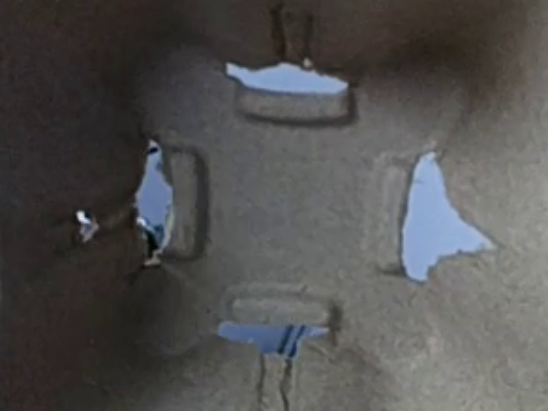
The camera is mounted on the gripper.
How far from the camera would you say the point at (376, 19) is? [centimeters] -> It's 8.0cm away.
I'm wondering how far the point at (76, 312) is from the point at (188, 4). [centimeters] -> That's roughly 4.8cm.
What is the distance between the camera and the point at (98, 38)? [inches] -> About 3.3in.
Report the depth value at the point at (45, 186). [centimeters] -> Roughly 8.5cm from the viewpoint.
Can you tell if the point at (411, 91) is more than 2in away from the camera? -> Yes
